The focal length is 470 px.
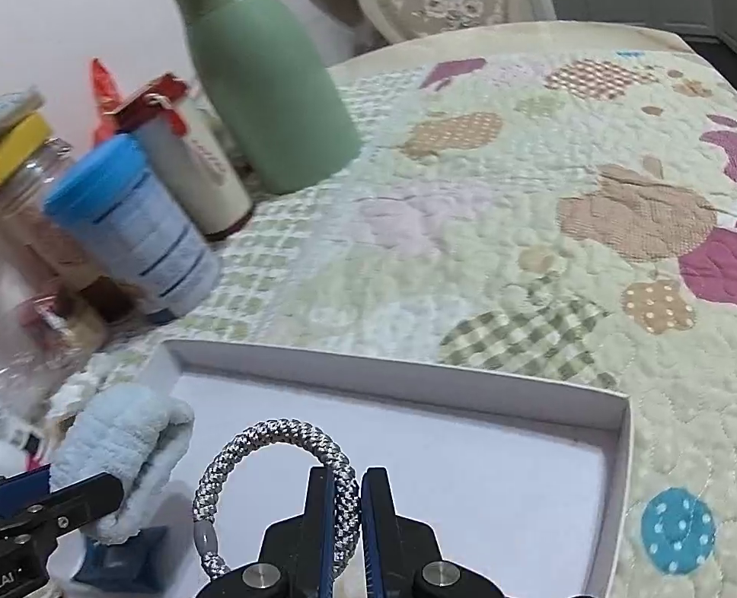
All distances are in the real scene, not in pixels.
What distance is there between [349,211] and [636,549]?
1.211 ft

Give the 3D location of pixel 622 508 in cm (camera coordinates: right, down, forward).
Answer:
(10.7, 8.1, 15.9)

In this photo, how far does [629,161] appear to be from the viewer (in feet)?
1.169

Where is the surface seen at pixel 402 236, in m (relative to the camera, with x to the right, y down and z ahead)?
(0.028, -0.051, 0.387)

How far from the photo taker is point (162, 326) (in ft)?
1.443

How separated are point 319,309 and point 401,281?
6.7 centimetres

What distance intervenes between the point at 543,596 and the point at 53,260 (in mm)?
530

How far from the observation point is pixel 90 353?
1.401 feet

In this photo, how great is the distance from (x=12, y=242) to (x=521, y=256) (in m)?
0.531

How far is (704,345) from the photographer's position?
223 mm

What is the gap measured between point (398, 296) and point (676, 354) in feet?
0.638

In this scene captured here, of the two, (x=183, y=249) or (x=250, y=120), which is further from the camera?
(x=250, y=120)

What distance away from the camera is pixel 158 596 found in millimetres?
228

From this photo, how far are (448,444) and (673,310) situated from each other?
16.4 centimetres

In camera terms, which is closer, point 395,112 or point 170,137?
point 170,137

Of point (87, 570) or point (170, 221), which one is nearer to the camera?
point (87, 570)

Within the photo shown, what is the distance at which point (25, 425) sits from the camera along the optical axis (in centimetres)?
35.7

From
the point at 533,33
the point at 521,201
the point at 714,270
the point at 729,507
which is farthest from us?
the point at 533,33

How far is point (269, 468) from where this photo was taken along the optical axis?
0.272m

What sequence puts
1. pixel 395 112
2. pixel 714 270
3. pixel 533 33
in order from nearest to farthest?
1. pixel 714 270
2. pixel 395 112
3. pixel 533 33

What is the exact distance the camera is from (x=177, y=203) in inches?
18.13

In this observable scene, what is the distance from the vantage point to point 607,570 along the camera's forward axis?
147 mm

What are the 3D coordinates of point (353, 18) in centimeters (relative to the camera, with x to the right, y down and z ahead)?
(-3.3, -95.4, 138.6)
